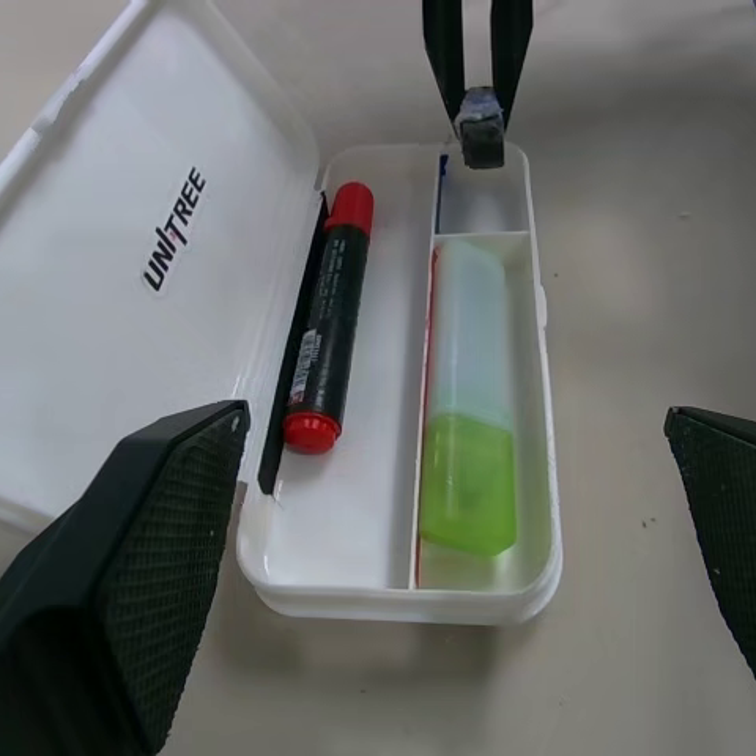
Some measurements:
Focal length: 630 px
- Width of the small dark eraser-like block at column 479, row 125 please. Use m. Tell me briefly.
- 0.017m
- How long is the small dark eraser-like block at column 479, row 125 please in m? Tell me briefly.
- It measures roughly 0.029m.
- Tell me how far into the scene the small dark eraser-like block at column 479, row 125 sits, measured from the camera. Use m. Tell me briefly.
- Somewhere near 0.228m.
